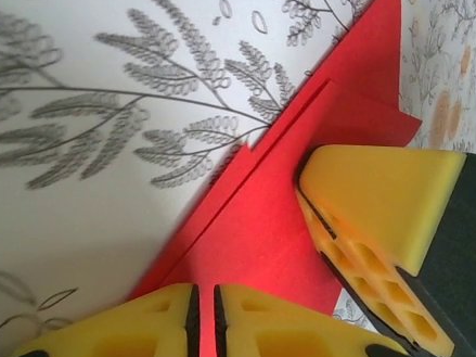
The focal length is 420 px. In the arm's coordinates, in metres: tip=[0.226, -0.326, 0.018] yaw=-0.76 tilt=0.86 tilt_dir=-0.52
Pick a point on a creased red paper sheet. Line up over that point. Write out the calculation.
Creased red paper sheet: at (245, 236)
Spot straight below the gripper: (205, 301)
Offset right in the image ≈ 0.023 m
Offset up in the image ≈ 0.005 m
Image right, in the arm's axes = (cos(yaw), sin(yaw)) = (cos(-0.76), sin(-0.76)) = (0.725, -0.689)
Image up, in the arm's axes = (-sin(yaw), cos(yaw)) = (0.689, 0.725)
Move = offset right * image right + offset up * image up = 0.023 * (0.725, -0.689) + 0.005 * (0.689, 0.725) = (0.020, -0.012) m
Target = tip + move = (0.226, -0.326) + (0.020, -0.012) = (0.246, -0.338) m
Length of the move = sqrt(0.020^2 + (-0.012)^2) = 0.023 m
Lined up already (within 0.02 m)? 0.023 >= 0.02, so no
